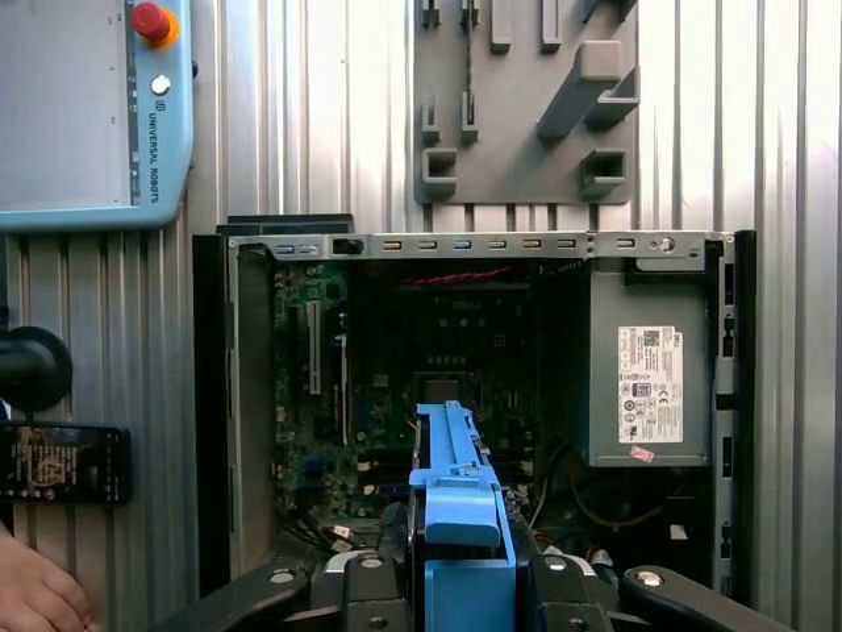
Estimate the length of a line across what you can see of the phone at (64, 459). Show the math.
Physical size: about 7.7 cm
Edge pixels: (63, 504), (66, 425)
Size in the image = sqrt((66 - 63)^2 + (504 - 425)^2) = 79 px
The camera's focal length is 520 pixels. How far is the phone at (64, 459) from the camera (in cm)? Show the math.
Depth = focal length * physical size / size in the image = 520 * 7.7 / 79 = 50.7 cm
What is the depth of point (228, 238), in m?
0.34
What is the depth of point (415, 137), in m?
0.49
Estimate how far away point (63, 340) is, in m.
0.51
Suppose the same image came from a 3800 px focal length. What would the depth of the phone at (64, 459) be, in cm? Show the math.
Depth = focal length * physical size / size in the image = 3800 * 7.7 / 79 = 370.4 cm
